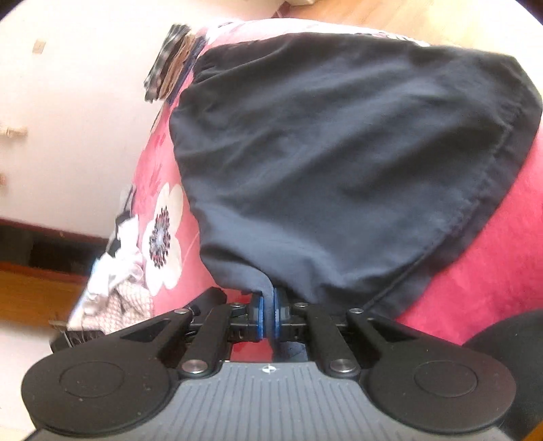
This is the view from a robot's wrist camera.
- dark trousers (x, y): (339, 163)
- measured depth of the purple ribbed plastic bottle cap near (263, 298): Not in frame.
